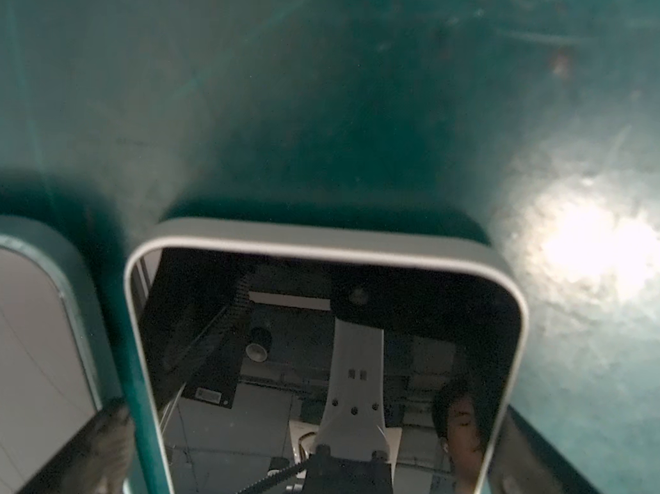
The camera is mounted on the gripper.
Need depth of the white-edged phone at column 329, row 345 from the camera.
8.9 cm.
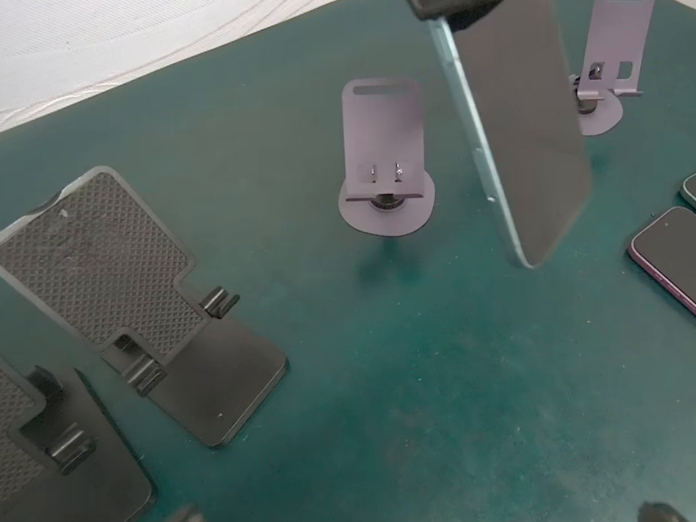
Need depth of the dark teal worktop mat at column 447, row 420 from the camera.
28.1 cm.
